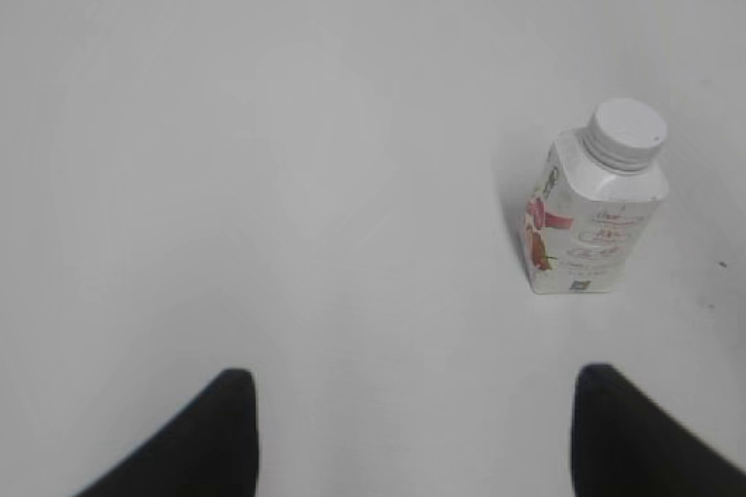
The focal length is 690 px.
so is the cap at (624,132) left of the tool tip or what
no
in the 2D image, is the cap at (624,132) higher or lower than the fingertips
higher
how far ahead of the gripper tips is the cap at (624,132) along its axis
23 centimetres
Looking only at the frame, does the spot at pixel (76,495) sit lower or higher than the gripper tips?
lower
